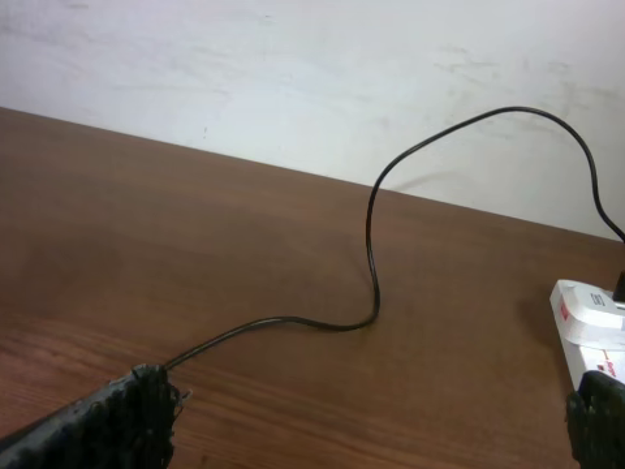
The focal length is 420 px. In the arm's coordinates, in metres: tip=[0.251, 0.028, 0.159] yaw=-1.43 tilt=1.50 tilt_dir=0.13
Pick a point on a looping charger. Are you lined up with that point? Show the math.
Looping charger: at (370, 252)
Going straight down, the gripper lands: below the image
Offset right in the image ≈ 0.016 m
Offset up in the image ≈ 0.340 m
Image right, in the arm's axes = (cos(yaw), sin(yaw)) = (cos(-1.43), sin(-1.43)) = (0.140, -0.990)
Image up, in the arm's axes = (-sin(yaw), cos(yaw)) = (0.990, 0.140)
Move = offset right · image right + offset up · image up = 0.016 · (0.140, -0.990) + 0.340 · (0.990, 0.140) = (0.339, 0.032) m
Target = tip + move = (0.251, 0.028) + (0.339, 0.032) = (0.590, 0.060) m
Distance to move = √(0.339² + 0.032²) = 0.341 m
Lined up (within 0.02 m)? 0.341 ≥ 0.02, so no
